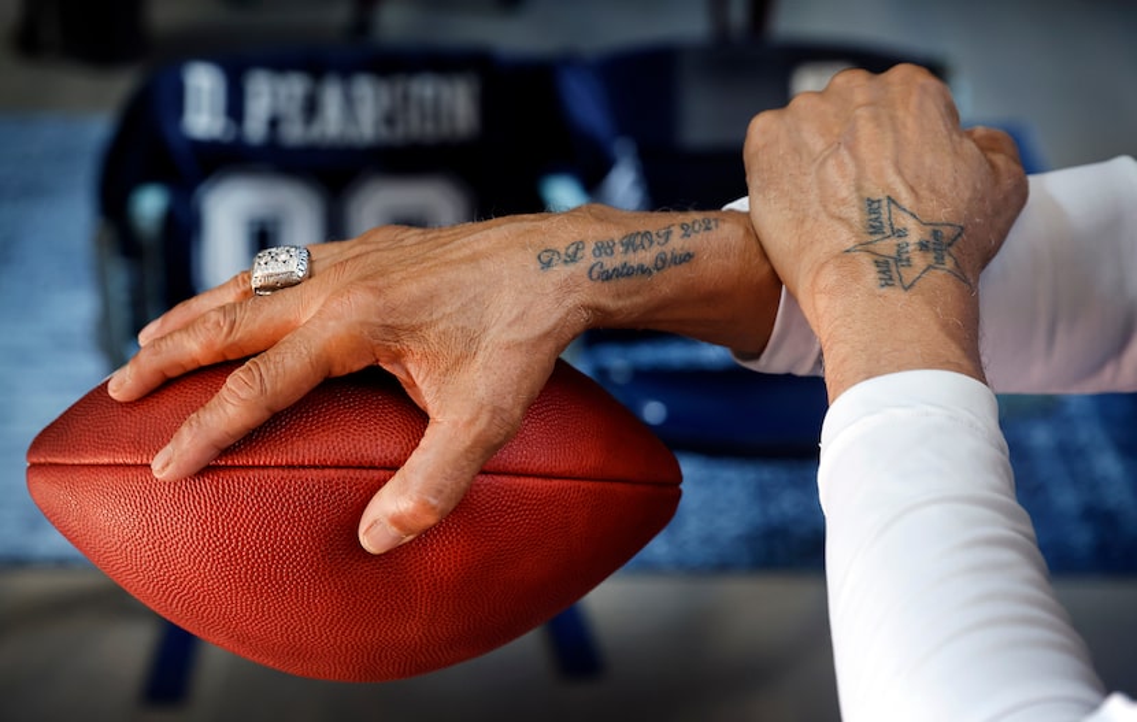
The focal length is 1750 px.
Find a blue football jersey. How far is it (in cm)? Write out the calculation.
Pixel: (326, 158)
Endpoints: (100, 207), (602, 96)
Size in the image = sqrt((602 - 100)^2 + (207 - 96)^2) = 514 px
Real size ≈ 44.0 cm
Depth = focal length * real size / size in the image = 1750 * 44.0 / 514 = 149.8 cm
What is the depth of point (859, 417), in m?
0.713
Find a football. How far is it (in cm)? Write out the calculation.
Pixel: (307, 515)
Endpoints: (39, 504), (658, 526)
Size in the image = sqrt((658 - 39)^2 + (526 - 504)^2) = 619 px
Real size ≈ 27.2 cm
Depth = focal length * real size / size in the image = 1750 * 27.2 / 619 = 76.9 cm
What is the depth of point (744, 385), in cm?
146.9
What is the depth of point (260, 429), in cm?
75.6
